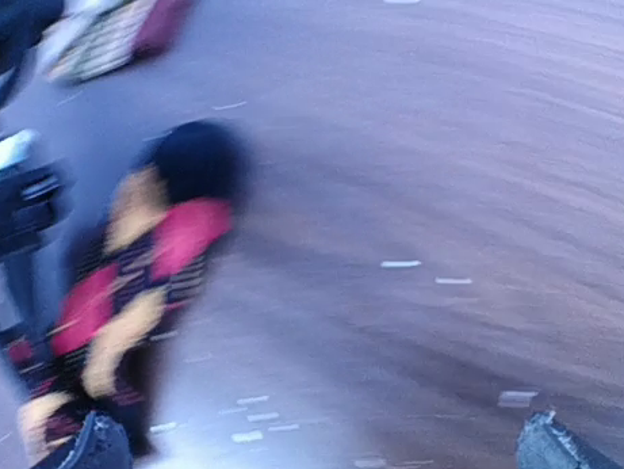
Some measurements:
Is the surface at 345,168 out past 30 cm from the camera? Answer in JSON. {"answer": false}
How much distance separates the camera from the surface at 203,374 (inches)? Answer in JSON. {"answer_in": 7.3}
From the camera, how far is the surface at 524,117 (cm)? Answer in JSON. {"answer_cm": 17.9}
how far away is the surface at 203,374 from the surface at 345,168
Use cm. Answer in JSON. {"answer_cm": 10.8}
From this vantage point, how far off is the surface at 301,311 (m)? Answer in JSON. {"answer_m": 0.182}
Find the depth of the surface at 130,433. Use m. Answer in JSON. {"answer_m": 0.184}
